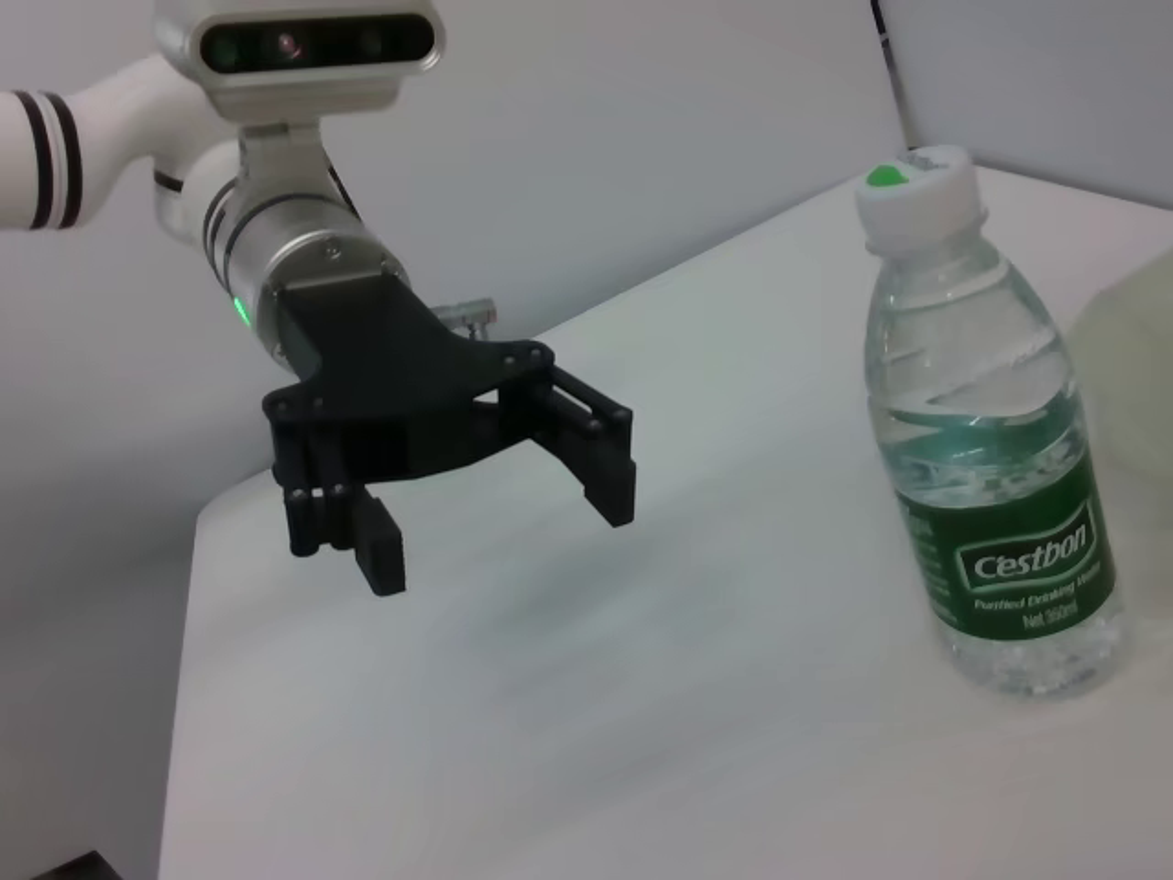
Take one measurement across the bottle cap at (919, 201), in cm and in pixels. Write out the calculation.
True size ≈ 2.6 cm
Edge pixels: (904, 155), (933, 242)
Size in the image = √((933 − 904)² + (242 − 155)²) = 92 px
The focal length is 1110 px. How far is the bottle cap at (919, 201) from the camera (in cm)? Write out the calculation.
Depth = focal length × true size ÷ size in the image = 1110 × 2.6 ÷ 92 = 31.4 cm
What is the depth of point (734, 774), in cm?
38.9
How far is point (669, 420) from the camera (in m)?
0.635
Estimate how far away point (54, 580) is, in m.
0.784
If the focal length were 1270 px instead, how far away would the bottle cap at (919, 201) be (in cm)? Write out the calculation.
Depth = focal length × true size ÷ size in the image = 1270 × 2.6 ÷ 92 = 35.9 cm
